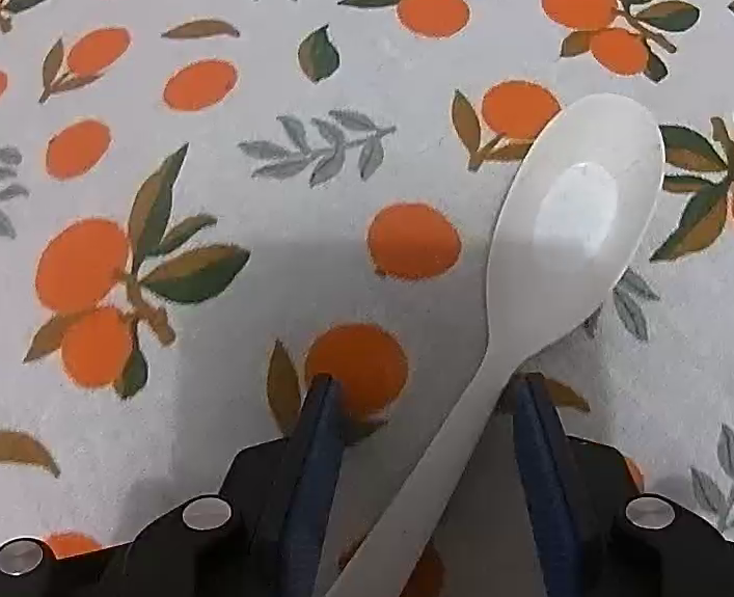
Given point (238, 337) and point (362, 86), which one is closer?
point (238, 337)

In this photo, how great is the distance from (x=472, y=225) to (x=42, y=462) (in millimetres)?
116

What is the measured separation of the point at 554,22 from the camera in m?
0.175

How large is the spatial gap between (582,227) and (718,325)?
0.042 metres

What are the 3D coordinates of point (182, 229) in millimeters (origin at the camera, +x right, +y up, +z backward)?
(-46, 16, -152)

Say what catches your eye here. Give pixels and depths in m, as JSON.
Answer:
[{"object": "orange-print tablecloth", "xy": [124, 48], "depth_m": 0.178}]

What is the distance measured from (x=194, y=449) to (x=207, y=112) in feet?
0.293

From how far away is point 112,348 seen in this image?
0.461 ft

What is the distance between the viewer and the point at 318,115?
164 mm

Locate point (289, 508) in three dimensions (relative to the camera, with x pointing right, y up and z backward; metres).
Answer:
(-0.012, -0.030, -0.088)

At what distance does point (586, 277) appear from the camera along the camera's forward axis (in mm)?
136

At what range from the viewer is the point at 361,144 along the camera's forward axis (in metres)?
0.160

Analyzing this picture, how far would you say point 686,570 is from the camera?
6.7 centimetres

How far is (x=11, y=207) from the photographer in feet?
0.514

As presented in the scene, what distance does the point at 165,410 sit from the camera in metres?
0.135

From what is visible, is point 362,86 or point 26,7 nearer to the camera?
point 362,86

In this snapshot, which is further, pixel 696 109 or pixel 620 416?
pixel 696 109

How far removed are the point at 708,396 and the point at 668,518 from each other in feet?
0.217
